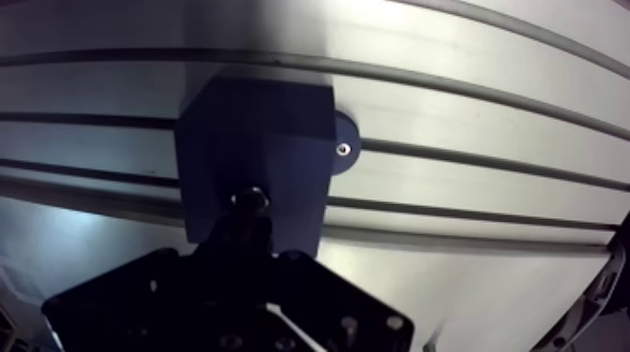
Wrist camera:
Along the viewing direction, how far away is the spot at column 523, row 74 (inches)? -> 7.8 inches
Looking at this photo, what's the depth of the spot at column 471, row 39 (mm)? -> 189 millimetres
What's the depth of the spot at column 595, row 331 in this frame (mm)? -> 1855 millimetres
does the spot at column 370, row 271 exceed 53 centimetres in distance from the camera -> no
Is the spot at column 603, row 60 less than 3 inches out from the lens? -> no
